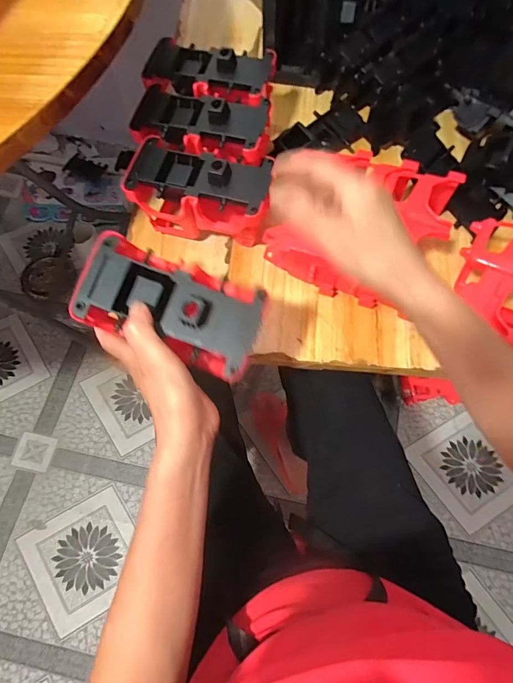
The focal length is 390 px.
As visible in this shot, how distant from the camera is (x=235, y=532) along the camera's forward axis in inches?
19.77

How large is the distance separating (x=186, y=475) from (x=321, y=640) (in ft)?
0.562

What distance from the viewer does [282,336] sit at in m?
0.433

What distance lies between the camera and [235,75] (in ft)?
1.531

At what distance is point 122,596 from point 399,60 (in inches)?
25.36

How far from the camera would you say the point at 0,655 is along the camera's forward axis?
768 millimetres

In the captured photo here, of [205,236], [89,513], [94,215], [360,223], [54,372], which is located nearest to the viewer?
[360,223]

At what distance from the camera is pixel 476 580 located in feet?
2.674

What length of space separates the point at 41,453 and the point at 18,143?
79.3 centimetres

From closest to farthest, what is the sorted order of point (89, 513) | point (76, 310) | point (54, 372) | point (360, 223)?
point (360, 223)
point (76, 310)
point (89, 513)
point (54, 372)

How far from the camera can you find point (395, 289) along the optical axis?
0.274 m

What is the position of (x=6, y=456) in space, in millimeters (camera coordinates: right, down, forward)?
(-586, 270, 902)

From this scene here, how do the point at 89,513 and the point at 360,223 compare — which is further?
the point at 89,513

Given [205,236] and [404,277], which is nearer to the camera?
[404,277]

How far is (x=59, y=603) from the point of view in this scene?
795mm

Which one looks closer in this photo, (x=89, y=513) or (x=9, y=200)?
(x=89, y=513)

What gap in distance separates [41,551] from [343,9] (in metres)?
1.087

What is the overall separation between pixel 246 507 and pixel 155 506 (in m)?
0.259

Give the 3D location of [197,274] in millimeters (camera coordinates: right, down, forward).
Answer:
(-50, -56, 324)

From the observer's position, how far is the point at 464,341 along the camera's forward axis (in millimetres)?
274

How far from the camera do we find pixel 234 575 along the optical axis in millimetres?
477

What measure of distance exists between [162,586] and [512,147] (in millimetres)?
560

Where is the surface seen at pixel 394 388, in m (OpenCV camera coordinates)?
(0.329, 0.113, 0.917)
